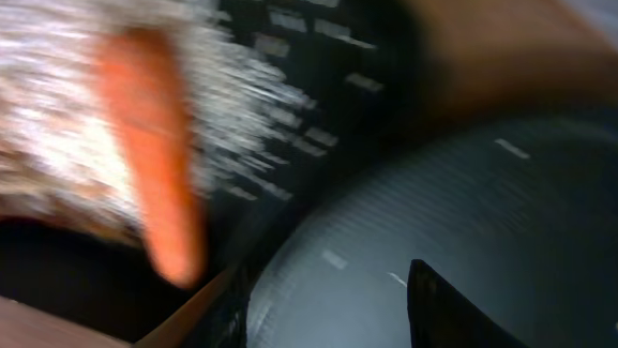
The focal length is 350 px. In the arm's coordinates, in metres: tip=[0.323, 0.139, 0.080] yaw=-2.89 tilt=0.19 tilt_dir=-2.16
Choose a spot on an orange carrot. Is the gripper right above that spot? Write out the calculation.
Orange carrot: at (153, 146)
Where the gripper would land: (304, 165)
Gap right in the picture ≈ -0.059 m
Gap up in the picture ≈ 0.022 m
Picture right, in the arm's axes = (cos(yaw), sin(yaw)) = (cos(-2.89), sin(-2.89)) = (-0.969, -0.249)
Picture up, in the arm's axes = (-sin(yaw), cos(yaw)) = (0.249, -0.969)
Move = gap right × picture right + gap up × picture up = -0.059 × (-0.969, -0.249) + 0.022 × (0.249, -0.969) = (0.063, -0.007) m
Target = tip + move = (0.323, 0.139) + (0.063, -0.007) = (0.386, 0.132) m
Length of the move = √(0.063² + (-0.007)²) = 0.063 m
Lined up (within 0.02 m)? 0.063 ≥ 0.02, so no
